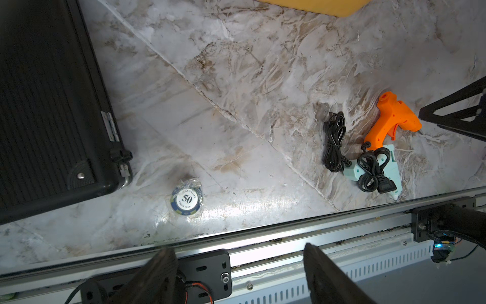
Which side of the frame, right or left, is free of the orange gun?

left

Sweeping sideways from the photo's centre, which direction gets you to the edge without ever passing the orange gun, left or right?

left

